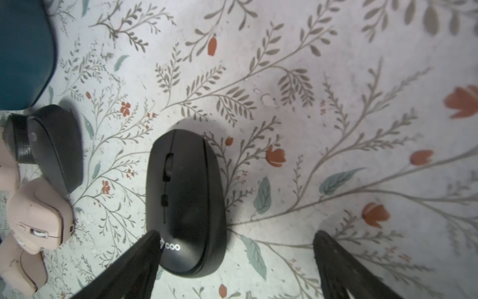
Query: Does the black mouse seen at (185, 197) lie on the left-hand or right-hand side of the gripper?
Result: left
